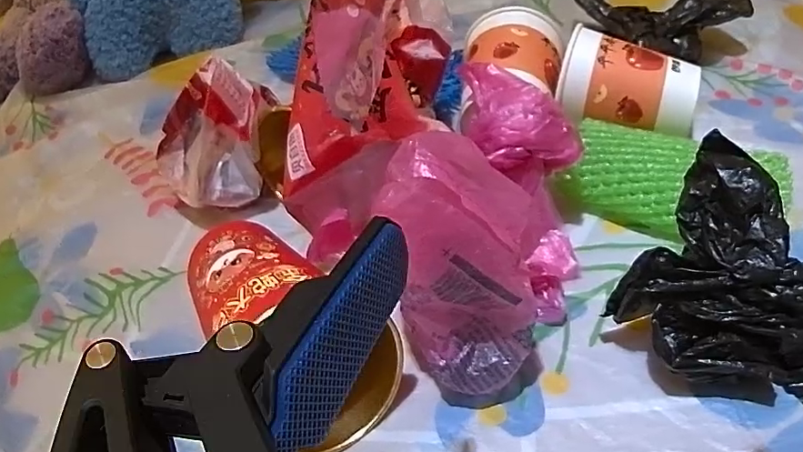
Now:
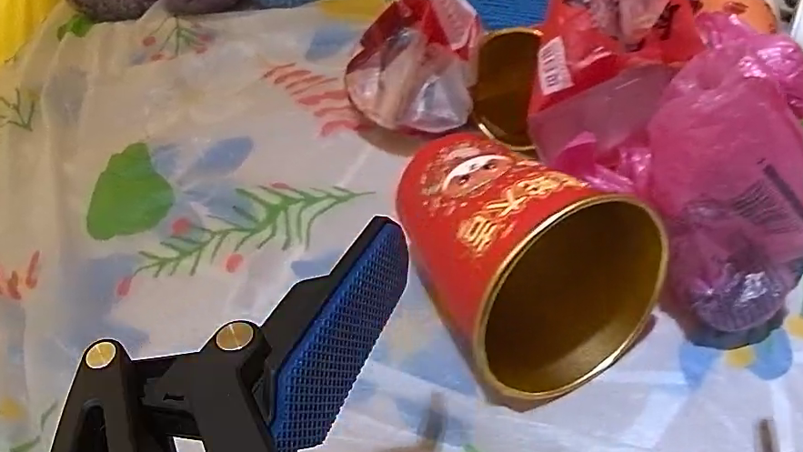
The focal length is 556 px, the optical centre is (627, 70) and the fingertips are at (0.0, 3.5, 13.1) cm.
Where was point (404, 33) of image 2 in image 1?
[198, 114]
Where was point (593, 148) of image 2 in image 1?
[345, 224]
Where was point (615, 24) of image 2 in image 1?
[357, 100]
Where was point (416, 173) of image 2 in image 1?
[194, 265]
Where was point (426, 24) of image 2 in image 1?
[210, 107]
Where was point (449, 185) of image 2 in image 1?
[210, 279]
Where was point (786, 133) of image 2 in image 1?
[469, 222]
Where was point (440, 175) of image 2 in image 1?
[206, 268]
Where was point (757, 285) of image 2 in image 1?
[487, 354]
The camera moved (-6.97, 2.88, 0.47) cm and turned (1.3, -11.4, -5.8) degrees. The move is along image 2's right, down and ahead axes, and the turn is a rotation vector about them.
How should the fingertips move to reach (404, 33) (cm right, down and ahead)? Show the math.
Same point in image 1: (198, 114)
Lens distortion: too large to triangulate
Estimated depth ≈ 27.1 cm
Right of the camera ≈ -11.6 cm
Down from the camera ≈ -1.9 cm
From the fingertips = (right, down, depth) - fingertips = (-11.6, -1.9, 27.1) - (0.0, 3.5, 13.1) = (-11.6, -5.4, 14.0) cm
If I closed now, would that point be between the fingertips? no
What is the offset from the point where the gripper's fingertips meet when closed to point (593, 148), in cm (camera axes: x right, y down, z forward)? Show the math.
Same point in image 1: (345, 224)
Lens distortion: too large to triangulate
Estimated depth ≈ 22.7 cm
Right of the camera = (x - centre x) · depth / focal length = (593 - 627) · 22.7 / 556 = -1.4 cm
Down from the camera = (y - centre y) · depth / focal length = (148 - 70) · 22.7 / 556 = 3.2 cm
From the fingertips = (right, down, depth) - fingertips = (-1.4, 3.2, 22.7) - (0.0, 3.5, 13.1) = (-1.4, -0.3, 9.6) cm
If I closed now, would that point be between the fingertips? no
